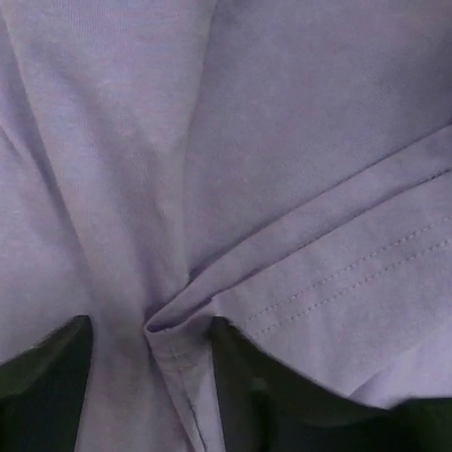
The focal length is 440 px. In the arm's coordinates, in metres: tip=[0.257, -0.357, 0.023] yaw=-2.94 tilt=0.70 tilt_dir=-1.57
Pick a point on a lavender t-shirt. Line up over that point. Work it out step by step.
Lavender t-shirt: at (285, 148)
Spot straight below the gripper: (148, 324)
Offset right in the picture ≈ 0.047 m
Offset up in the picture ≈ 0.059 m
Picture right, in the arm's axes = (cos(yaw), sin(yaw)) = (cos(-2.94), sin(-2.94)) = (-0.980, -0.200)
Picture up, in the arm's axes = (-sin(yaw), cos(yaw)) = (0.200, -0.980)
Move = offset right · picture right + offset up · picture up = 0.047 · (-0.980, -0.200) + 0.059 · (0.200, -0.980) = (-0.034, -0.067) m
Target = tip + move = (0.257, -0.357) + (-0.034, -0.067) = (0.223, -0.424) m
Length of the move = √((-0.034)² + (-0.067)²) = 0.075 m
Lined up before the move (within 0.02 m)? 0.075 ≥ 0.02, so no
